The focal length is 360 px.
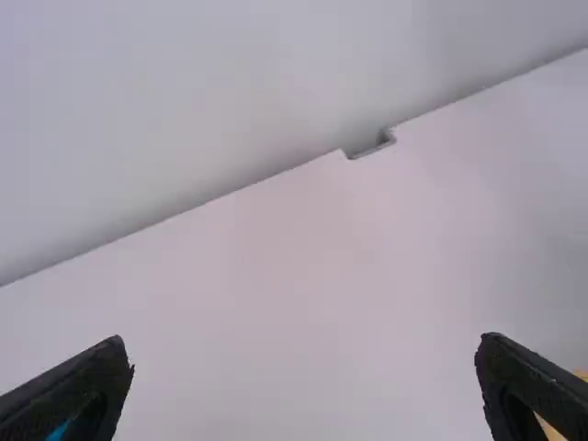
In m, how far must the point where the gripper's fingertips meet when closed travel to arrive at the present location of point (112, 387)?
0.048

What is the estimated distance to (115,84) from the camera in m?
0.362

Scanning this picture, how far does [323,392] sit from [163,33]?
0.359 m

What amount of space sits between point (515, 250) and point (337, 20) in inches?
11.61

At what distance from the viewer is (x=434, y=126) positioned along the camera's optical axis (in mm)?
454

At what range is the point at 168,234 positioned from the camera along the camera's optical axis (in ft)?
1.455

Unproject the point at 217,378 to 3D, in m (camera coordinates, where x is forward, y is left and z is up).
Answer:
(0.311, 0.074, -0.134)

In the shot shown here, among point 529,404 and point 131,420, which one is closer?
point 529,404

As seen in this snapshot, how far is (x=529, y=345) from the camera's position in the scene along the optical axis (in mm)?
268

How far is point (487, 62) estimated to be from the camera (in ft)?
1.551

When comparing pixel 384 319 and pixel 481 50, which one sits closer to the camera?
pixel 384 319

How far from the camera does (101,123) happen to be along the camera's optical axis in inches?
15.06

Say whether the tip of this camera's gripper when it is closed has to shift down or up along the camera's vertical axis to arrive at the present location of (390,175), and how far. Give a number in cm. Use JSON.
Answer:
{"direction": "up", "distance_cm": 9.0}

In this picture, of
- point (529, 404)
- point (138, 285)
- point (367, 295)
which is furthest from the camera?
point (138, 285)

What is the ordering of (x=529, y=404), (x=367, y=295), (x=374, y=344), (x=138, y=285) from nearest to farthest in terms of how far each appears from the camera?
(x=529, y=404)
(x=374, y=344)
(x=367, y=295)
(x=138, y=285)

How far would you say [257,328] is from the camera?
1.091ft

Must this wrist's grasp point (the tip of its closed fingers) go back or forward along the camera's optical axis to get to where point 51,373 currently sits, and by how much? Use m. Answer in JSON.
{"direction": "back", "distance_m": 0.024}

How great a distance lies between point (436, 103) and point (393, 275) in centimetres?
28.4

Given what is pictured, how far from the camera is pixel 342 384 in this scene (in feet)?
0.929

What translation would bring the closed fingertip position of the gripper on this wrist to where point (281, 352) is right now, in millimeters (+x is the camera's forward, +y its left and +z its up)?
(217, 18, -77)

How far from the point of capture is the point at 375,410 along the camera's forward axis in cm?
26.6

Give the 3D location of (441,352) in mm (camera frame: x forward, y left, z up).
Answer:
(281, -110, -101)

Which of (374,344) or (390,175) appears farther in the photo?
(390,175)

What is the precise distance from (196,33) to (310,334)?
1.019ft

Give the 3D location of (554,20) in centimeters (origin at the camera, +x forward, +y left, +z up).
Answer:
(46.0, -32.7, 26.3)

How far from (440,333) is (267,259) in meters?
0.182

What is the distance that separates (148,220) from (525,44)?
55.4 cm
